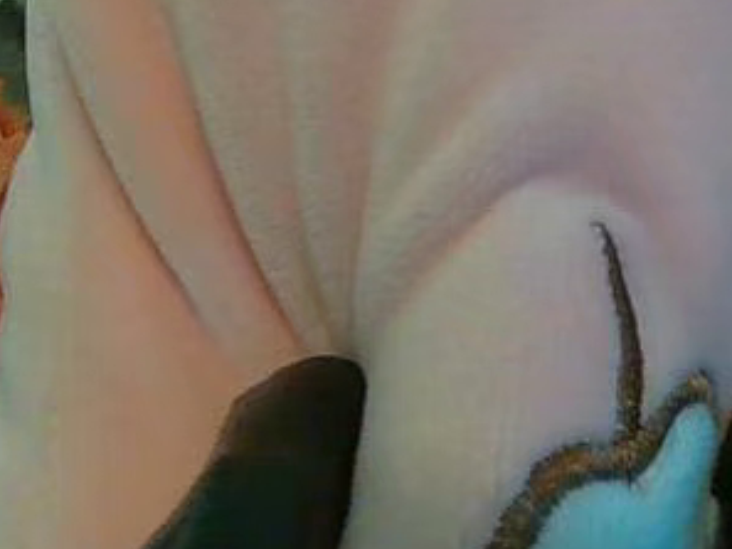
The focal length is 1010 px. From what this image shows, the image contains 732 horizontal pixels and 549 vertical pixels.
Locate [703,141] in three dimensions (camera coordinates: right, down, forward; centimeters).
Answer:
(2.7, -1.1, 7.9)

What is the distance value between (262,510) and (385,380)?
0.014 metres

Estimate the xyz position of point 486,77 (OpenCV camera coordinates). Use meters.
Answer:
(0.010, -0.015, 0.079)

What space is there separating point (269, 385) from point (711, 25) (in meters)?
0.046

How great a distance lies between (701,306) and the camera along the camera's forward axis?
0.079 meters

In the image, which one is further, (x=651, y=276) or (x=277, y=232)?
(x=277, y=232)

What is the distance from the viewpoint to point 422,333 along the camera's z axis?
73mm

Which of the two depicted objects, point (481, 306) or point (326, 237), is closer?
point (481, 306)

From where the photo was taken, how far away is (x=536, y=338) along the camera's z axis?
0.068 m

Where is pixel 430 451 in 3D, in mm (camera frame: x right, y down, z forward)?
(4, 12, 66)

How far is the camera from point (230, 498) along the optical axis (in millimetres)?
68

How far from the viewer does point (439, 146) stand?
0.079 meters

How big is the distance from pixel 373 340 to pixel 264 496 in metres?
0.017

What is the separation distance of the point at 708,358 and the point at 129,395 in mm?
63

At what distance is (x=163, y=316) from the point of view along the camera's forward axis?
0.112m

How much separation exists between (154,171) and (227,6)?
22 mm

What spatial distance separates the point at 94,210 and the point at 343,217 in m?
0.038

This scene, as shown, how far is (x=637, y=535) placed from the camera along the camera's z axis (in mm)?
65

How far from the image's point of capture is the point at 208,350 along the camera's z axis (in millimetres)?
109

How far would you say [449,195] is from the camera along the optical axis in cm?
7.7

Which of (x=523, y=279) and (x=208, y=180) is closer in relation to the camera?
(x=523, y=279)
